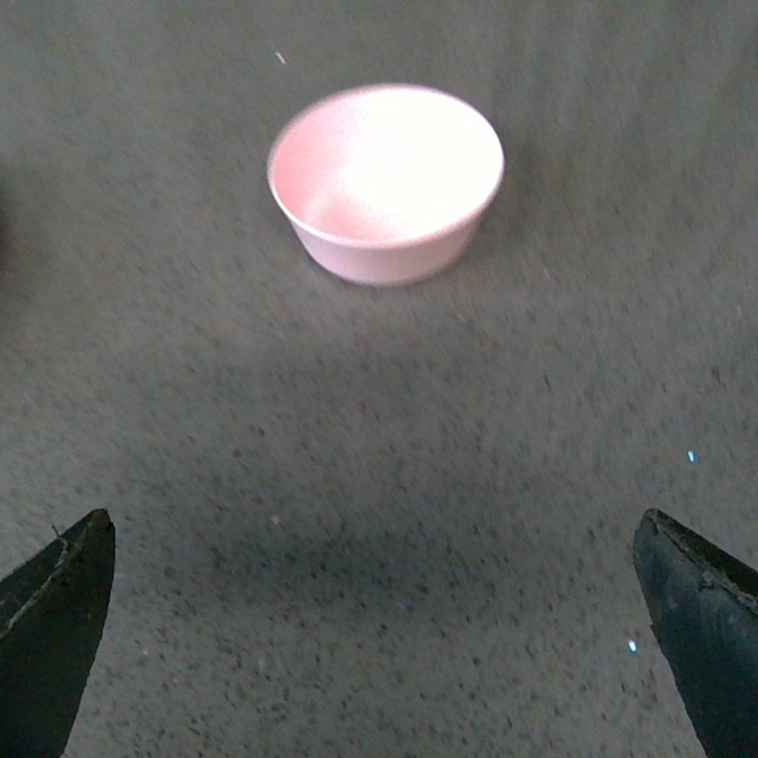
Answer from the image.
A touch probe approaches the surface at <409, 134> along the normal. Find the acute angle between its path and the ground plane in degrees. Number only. 21
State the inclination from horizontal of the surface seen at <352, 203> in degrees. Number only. 3
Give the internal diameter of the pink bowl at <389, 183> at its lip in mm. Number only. 115
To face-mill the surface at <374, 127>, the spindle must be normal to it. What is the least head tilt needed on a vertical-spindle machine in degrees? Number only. 69
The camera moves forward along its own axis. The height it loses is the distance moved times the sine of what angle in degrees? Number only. 58
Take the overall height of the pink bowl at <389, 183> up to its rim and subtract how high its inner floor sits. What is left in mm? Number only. 42
